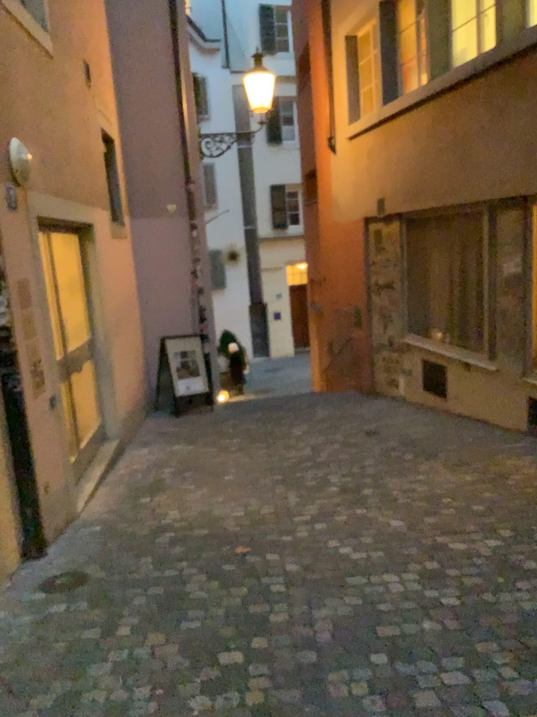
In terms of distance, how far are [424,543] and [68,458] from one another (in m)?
2.61

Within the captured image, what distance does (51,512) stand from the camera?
398 centimetres

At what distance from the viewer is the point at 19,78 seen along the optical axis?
3946 mm

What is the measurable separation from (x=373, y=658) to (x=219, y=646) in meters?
0.62

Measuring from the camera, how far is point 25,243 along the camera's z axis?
387 cm

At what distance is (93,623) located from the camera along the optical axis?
9.06 ft

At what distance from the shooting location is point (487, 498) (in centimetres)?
407

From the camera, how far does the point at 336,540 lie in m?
3.59

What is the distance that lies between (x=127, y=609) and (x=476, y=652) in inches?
61.1

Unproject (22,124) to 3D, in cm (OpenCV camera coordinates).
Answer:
(-164, -157, 406)

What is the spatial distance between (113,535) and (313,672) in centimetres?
201

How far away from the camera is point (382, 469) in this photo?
16.4 feet

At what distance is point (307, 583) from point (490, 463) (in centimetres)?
234

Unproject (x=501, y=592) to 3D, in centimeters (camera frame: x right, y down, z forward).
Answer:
(108, 108, 284)

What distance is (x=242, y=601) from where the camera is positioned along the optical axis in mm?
2897

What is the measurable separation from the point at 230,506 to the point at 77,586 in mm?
1400

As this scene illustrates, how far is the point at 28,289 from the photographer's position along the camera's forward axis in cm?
386

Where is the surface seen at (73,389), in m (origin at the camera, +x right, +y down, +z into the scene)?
(-1.55, 0.25, 4.85)
